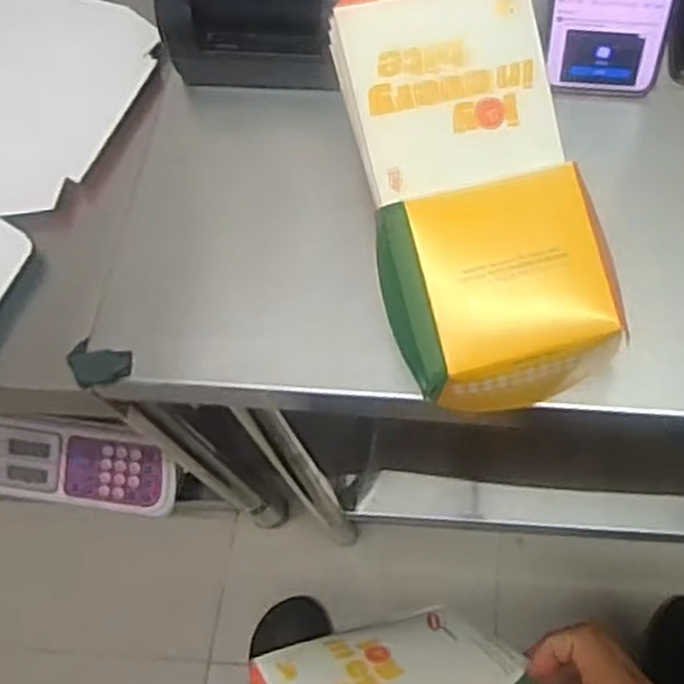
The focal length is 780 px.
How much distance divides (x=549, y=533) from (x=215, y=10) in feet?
2.980

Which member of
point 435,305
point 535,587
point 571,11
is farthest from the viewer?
point 535,587

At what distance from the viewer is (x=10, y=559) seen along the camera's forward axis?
4.424 ft

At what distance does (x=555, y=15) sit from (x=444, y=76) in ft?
0.353

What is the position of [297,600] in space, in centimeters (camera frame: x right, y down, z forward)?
(-5.2, 35.7, 114.5)

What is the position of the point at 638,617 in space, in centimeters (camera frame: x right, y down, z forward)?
(42.7, 39.4, 108.8)

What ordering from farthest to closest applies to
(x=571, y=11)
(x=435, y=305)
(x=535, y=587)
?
1. (x=535, y=587)
2. (x=571, y=11)
3. (x=435, y=305)

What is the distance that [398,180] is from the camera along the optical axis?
431 mm

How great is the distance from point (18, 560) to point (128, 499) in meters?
0.409

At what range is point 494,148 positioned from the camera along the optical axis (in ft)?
1.396

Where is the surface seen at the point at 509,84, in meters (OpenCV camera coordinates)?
(0.093, -0.142, 0.416)

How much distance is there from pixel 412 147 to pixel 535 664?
1.112ft

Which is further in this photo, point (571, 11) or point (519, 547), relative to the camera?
point (519, 547)

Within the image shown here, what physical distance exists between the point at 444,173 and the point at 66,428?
0.757 meters

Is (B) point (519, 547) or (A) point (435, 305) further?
(B) point (519, 547)

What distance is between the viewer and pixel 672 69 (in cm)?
49.8

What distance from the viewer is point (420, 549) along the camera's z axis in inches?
47.78

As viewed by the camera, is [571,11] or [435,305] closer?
[435,305]

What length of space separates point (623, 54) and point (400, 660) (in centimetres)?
41.9

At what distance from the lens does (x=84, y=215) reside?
56.0cm

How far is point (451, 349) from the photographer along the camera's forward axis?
14.81 inches

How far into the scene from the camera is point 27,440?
1063 millimetres

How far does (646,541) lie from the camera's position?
3.568 ft
